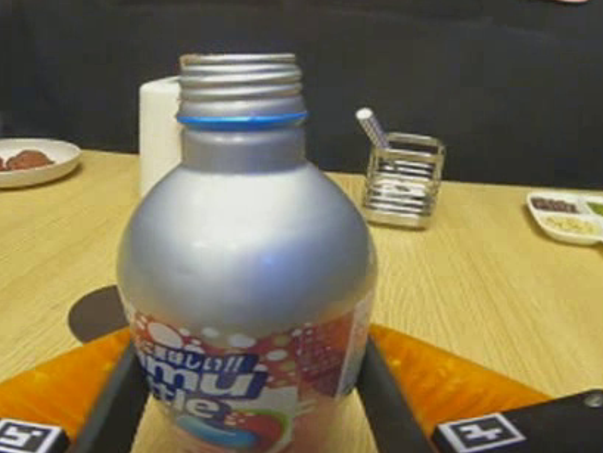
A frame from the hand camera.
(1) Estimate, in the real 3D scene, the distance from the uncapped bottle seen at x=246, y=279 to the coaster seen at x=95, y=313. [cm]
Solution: Approximately 24.4 centimeters.
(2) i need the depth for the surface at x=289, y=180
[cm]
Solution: Roughly 10.5 centimeters.
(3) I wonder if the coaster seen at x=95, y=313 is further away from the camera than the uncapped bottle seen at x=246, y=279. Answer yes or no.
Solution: yes
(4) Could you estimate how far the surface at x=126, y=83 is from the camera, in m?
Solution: Close to 0.883 meters.
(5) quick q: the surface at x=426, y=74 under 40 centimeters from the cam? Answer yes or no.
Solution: no
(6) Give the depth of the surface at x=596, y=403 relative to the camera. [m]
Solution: Its depth is about 0.084 meters.
